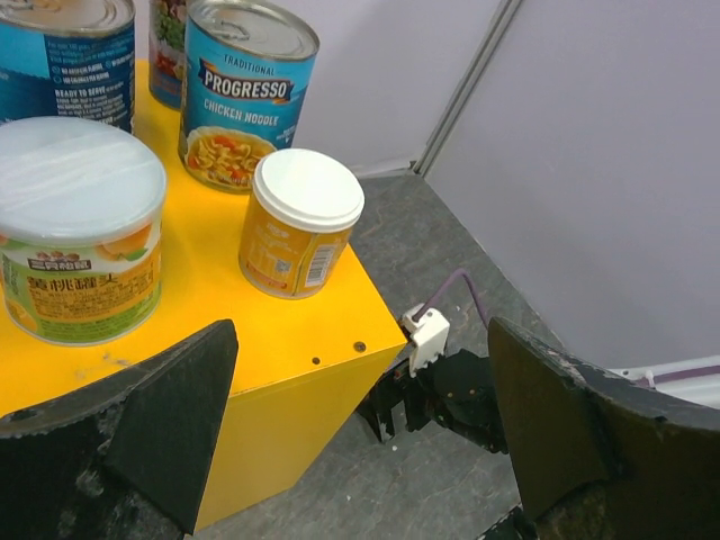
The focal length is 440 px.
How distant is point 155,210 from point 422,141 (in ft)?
3.175

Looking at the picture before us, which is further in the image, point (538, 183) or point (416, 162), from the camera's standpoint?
point (416, 162)

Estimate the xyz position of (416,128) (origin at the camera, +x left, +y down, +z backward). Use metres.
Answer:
(-0.118, -0.331, -1.034)

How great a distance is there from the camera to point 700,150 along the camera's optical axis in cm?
68.7

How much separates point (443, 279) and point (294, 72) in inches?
26.16

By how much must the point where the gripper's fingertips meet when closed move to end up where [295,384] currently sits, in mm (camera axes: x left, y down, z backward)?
(40, 50, -113)

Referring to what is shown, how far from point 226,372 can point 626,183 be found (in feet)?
2.764

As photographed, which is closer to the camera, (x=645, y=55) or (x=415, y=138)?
(x=645, y=55)

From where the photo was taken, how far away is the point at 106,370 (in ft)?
0.720

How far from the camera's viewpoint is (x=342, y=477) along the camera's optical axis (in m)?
0.568

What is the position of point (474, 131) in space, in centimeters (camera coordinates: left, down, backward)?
(-24.9, -32.1, -101.6)

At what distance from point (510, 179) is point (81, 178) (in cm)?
91.2

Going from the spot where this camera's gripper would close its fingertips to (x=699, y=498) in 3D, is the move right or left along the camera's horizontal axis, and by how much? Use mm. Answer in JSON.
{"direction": "right", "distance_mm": 45}

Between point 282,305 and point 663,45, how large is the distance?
0.775 meters

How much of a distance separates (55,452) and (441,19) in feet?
3.019

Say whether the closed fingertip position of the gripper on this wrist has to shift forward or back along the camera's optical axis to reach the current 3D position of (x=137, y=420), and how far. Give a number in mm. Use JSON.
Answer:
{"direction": "back", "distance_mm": 64}

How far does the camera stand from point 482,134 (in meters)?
1.000

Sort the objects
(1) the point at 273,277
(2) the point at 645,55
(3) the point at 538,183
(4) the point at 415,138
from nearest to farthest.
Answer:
(1) the point at 273,277 → (2) the point at 645,55 → (3) the point at 538,183 → (4) the point at 415,138

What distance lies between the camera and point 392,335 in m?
0.299

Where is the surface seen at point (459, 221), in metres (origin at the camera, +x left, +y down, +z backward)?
(-0.229, -0.119, -1.085)

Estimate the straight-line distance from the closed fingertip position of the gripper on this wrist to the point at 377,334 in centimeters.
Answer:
14.8

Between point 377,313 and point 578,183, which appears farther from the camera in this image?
point 578,183

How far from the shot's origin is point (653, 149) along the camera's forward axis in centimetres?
73.8

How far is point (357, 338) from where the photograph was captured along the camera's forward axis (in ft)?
0.945

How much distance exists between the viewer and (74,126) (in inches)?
7.86

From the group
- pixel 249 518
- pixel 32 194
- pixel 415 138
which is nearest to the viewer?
pixel 32 194

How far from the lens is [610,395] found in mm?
79
